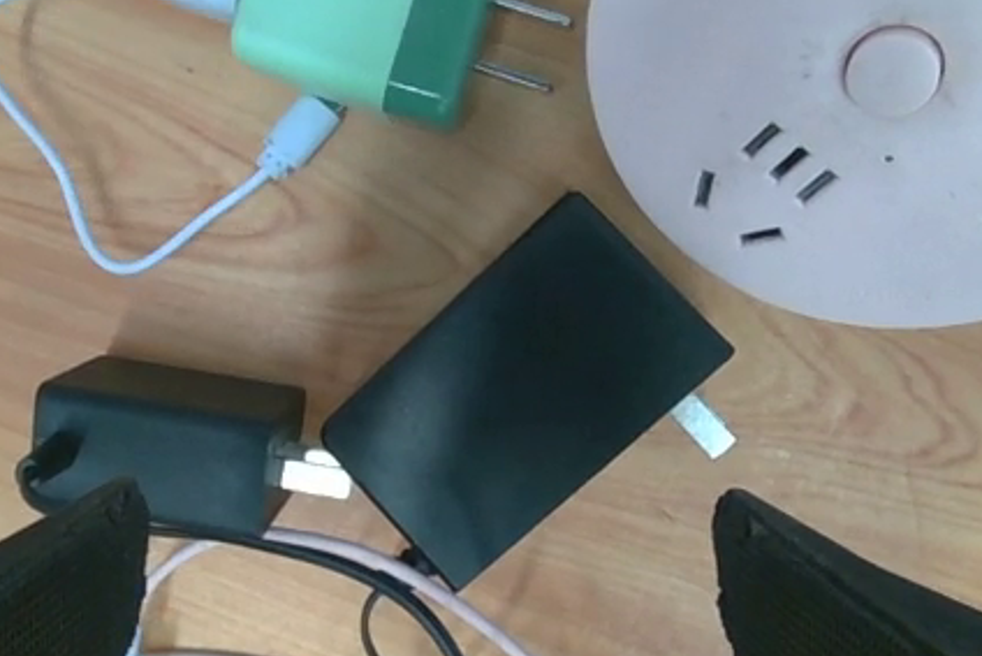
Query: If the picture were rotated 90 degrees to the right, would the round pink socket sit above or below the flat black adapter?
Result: below
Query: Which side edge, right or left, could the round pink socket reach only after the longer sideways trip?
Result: left
